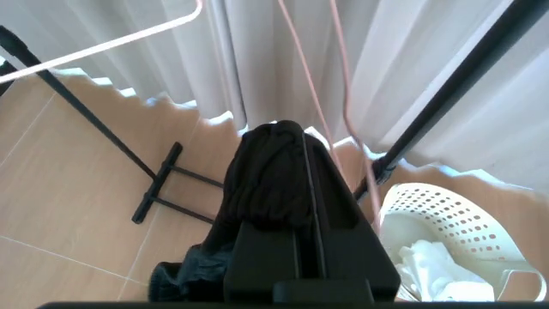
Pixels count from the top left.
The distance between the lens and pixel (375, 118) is 113.2 centimeters.
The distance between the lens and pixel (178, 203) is 124.9 centimeters.
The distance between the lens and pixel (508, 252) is 85.3 centimeters.
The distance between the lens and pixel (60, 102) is 149.8 centimeters.
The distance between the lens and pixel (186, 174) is 131.0 centimeters.
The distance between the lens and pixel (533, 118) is 86.3 centimeters.
